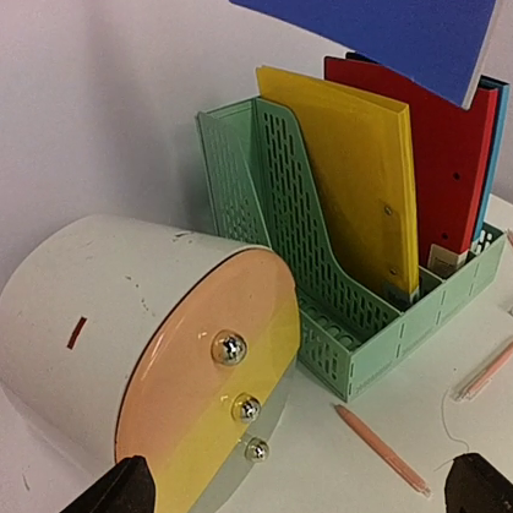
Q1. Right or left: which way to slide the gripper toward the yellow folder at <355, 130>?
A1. right

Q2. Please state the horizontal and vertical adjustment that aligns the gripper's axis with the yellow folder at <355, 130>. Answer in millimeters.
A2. 51 millimeters to the right and 46 millimeters up

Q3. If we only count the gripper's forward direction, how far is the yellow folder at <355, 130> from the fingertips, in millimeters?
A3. 326 millimeters

